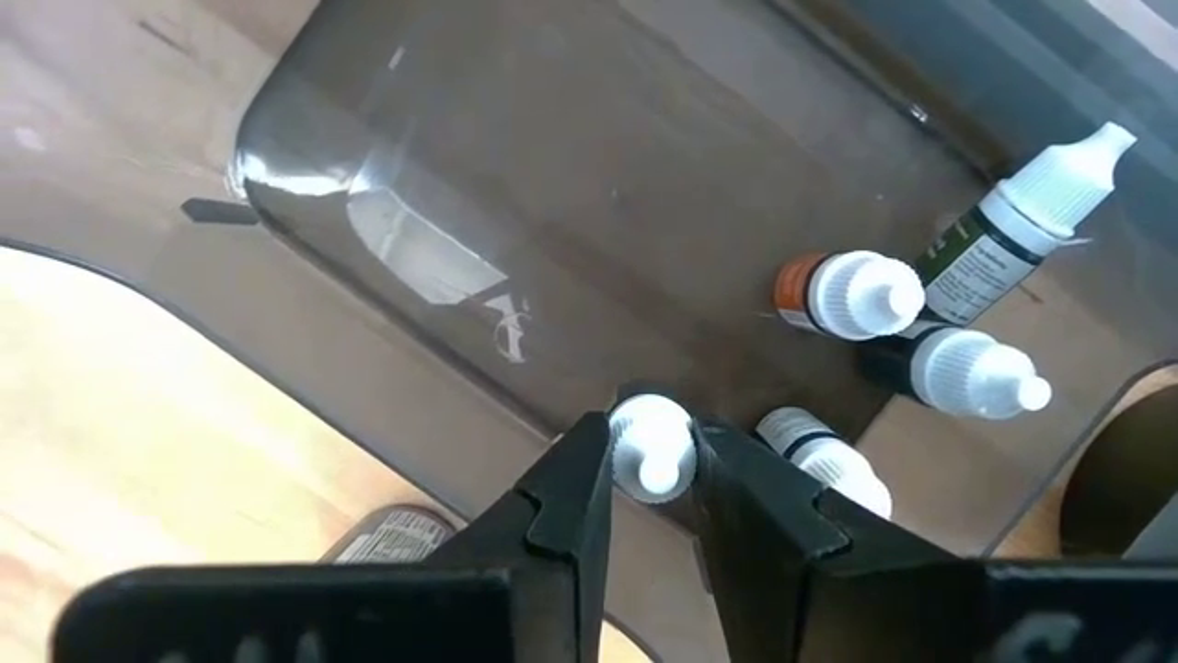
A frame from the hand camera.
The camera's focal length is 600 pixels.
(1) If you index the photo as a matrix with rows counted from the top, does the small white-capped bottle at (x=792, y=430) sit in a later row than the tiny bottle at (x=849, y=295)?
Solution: yes
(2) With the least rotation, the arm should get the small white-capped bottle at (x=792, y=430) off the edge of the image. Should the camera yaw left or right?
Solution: left
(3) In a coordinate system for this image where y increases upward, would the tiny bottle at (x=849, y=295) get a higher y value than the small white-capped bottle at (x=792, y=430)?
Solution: yes
